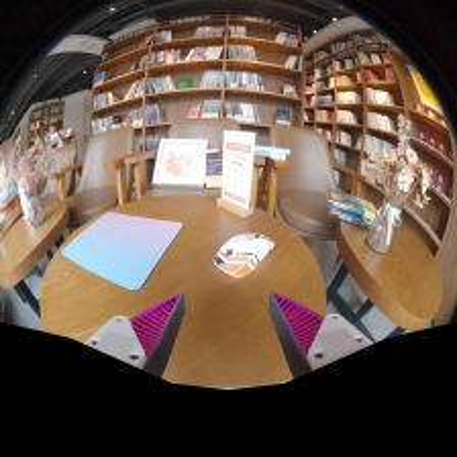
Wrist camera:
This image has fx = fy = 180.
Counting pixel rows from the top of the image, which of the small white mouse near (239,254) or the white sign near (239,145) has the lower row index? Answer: the white sign
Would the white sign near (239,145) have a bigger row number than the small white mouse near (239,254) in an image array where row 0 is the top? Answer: no
